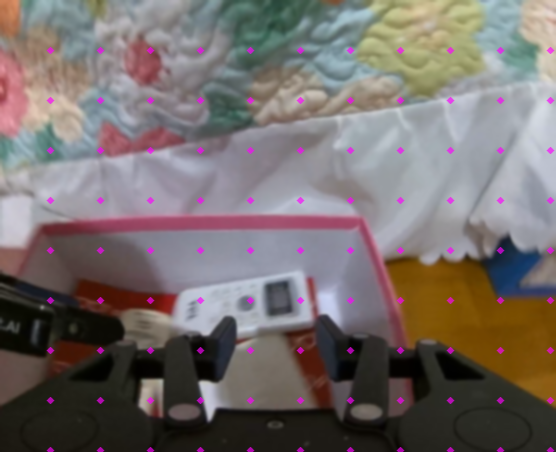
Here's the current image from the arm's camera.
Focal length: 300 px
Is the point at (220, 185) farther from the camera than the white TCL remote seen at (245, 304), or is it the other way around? the point at (220, 185)
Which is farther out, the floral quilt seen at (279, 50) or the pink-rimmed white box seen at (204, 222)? the pink-rimmed white box
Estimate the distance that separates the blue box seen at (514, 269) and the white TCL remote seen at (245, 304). 0.317 m
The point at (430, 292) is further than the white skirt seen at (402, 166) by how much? 0.053 m
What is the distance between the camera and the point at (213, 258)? 0.261 m
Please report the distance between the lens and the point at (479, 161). 0.262 m
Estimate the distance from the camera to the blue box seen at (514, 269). 0.289 m
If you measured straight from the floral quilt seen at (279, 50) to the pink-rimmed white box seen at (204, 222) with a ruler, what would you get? 0.141 m
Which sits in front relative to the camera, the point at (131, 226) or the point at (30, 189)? the point at (131, 226)
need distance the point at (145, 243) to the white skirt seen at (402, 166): 0.236 m
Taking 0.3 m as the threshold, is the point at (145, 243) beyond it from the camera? no
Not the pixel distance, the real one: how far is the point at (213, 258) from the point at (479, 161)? 0.279 m
